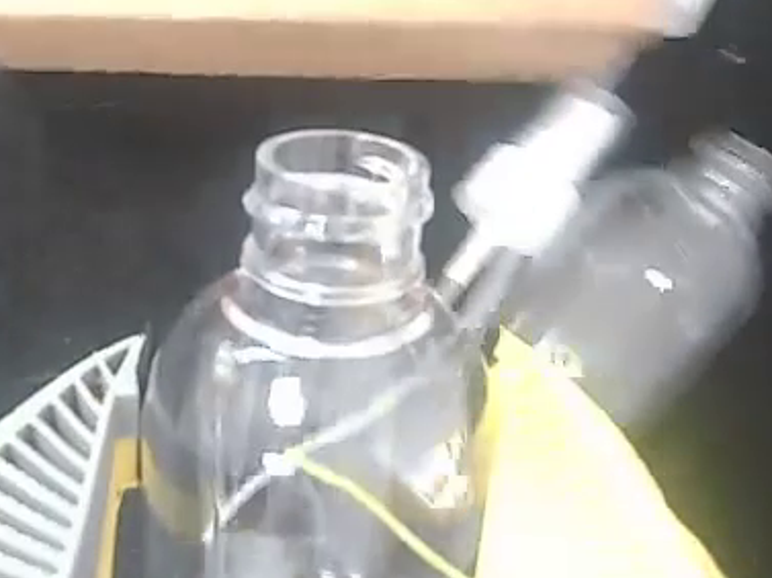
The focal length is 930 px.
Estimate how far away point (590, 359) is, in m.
0.23
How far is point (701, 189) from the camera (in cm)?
23.6
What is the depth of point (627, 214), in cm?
23.5
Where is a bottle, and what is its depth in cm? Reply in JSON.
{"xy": [314, 394], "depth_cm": 10.6}
